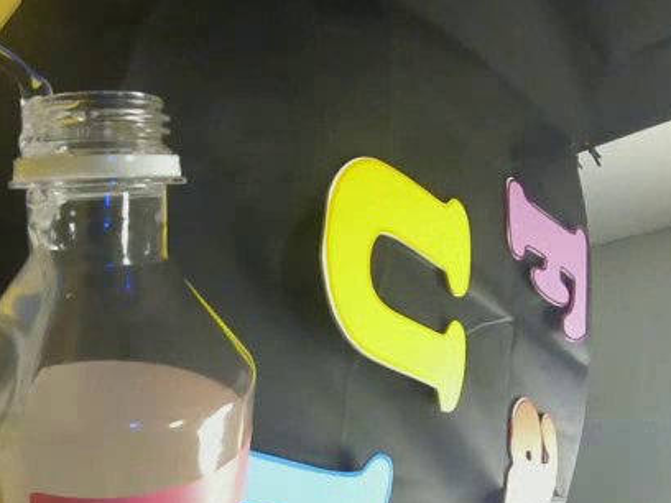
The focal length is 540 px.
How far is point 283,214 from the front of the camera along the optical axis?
609 mm

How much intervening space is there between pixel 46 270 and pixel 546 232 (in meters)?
0.991

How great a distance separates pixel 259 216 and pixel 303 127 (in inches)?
6.54

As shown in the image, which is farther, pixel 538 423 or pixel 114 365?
pixel 538 423

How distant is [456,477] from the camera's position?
2.302 ft

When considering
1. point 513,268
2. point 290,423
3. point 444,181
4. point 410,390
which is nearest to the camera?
point 290,423

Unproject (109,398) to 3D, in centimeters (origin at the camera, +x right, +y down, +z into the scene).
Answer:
(-3.3, 2.5, 6.9)

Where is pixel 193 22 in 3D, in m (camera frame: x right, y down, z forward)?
(-0.137, -0.318, 0.574)

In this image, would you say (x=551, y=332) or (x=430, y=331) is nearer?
(x=430, y=331)

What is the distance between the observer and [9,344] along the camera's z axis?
71mm

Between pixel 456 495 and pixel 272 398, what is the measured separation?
1.267 feet

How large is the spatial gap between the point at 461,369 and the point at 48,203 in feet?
2.427

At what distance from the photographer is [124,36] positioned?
542 millimetres

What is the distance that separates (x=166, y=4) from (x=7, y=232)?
1.207 feet

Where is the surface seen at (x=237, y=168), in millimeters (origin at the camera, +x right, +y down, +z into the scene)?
(-106, -108, 596)

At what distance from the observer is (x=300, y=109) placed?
0.661 m

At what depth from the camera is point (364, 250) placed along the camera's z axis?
0.661 metres

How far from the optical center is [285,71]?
0.641 metres

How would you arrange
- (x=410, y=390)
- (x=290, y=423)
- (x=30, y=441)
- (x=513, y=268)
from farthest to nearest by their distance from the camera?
(x=513, y=268)
(x=410, y=390)
(x=290, y=423)
(x=30, y=441)

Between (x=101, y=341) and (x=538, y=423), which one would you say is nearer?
(x=101, y=341)

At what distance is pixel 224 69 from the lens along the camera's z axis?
605 mm

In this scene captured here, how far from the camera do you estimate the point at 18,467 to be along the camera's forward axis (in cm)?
6.1

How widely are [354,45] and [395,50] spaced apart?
2.73 inches
